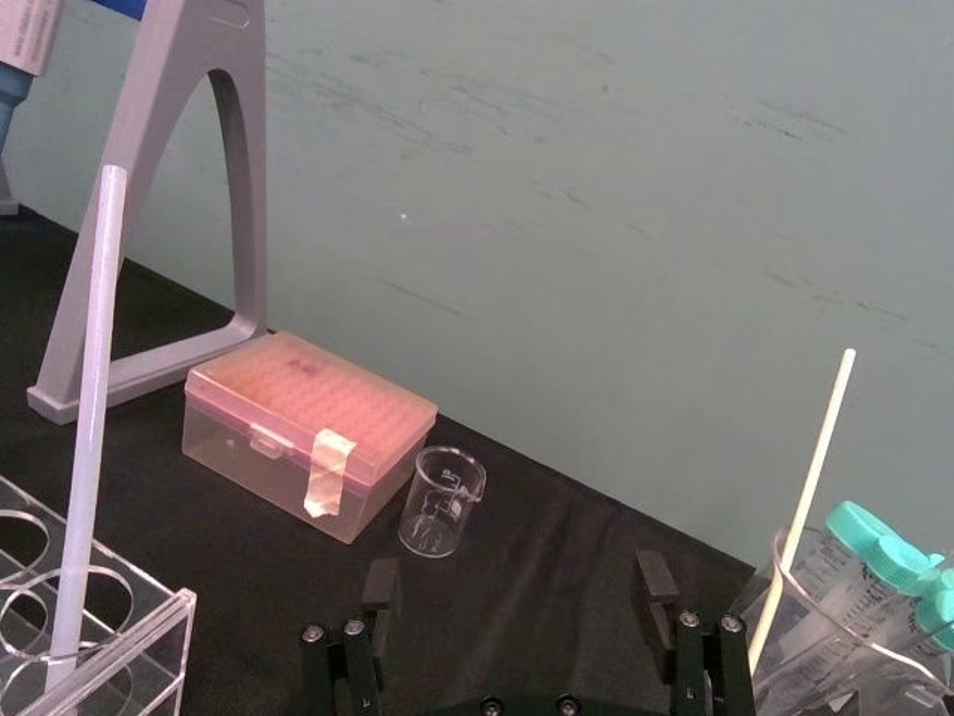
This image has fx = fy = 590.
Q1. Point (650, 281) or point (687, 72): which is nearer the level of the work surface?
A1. point (650, 281)

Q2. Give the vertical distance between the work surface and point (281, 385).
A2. 5.2 cm

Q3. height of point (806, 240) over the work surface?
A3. 19.9 cm

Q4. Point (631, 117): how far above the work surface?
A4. 24.8 cm

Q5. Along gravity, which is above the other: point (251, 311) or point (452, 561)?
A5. point (251, 311)

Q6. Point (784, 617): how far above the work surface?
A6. 7.3 cm

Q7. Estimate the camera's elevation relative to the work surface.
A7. 23.0 cm

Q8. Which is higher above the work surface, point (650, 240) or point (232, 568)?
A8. point (650, 240)

